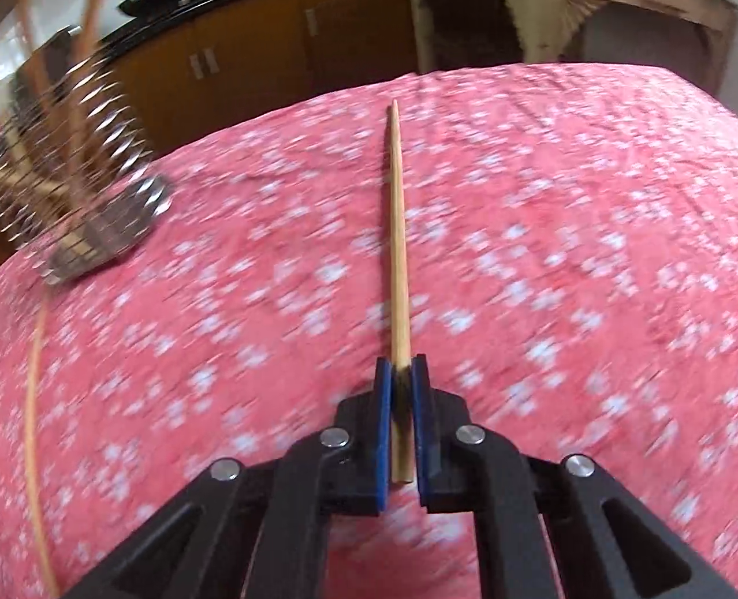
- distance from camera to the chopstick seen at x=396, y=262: 15 centimeters
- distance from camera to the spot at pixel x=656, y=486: 8 centimeters
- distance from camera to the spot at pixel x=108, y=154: 16 centimeters
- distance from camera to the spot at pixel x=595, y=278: 14 centimeters
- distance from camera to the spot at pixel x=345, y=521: 10 centimeters
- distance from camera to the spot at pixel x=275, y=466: 8 centimeters
